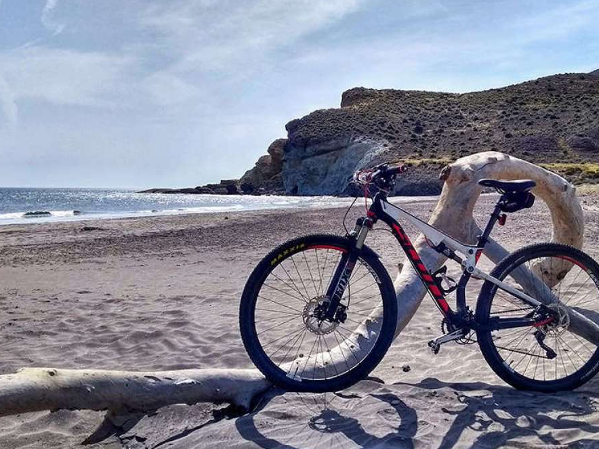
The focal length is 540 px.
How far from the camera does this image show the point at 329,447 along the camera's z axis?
9.95 ft

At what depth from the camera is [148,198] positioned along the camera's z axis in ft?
266

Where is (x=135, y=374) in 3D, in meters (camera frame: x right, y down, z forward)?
(-1.10, 1.01, 3.71)

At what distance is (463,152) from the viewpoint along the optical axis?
5784cm

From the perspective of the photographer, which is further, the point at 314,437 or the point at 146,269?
the point at 146,269

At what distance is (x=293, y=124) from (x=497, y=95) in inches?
1159

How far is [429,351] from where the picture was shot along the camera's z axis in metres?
5.28

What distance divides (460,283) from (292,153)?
7144 centimetres

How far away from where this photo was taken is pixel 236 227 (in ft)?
65.5

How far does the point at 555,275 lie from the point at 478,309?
1086 millimetres

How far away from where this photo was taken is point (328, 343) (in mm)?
5671

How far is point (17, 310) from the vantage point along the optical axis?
7.58 metres

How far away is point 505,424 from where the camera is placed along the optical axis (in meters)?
3.20

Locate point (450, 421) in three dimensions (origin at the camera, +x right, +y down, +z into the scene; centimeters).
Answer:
(95, 124, 331)

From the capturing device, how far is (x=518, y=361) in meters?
4.61

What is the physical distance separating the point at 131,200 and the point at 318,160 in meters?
24.3

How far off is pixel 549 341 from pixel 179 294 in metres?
5.55

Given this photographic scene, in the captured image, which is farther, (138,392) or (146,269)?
(146,269)

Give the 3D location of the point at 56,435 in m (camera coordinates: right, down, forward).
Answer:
(-1.59, 1.39, 3.64)

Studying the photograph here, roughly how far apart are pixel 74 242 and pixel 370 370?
1460 centimetres

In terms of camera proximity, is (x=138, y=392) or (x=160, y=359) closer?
(x=138, y=392)

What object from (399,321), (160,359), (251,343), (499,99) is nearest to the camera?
(251,343)

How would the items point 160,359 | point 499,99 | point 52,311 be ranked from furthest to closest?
point 499,99 → point 52,311 → point 160,359
